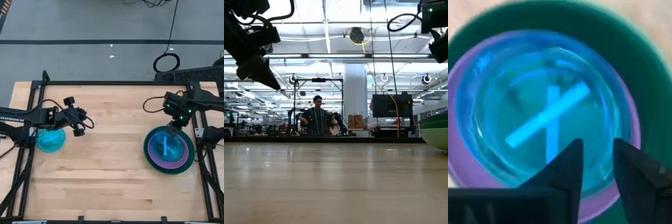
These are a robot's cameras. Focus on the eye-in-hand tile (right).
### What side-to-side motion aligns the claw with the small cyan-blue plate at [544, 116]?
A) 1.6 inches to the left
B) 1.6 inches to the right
A)

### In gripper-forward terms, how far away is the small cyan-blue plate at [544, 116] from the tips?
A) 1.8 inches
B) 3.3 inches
B)

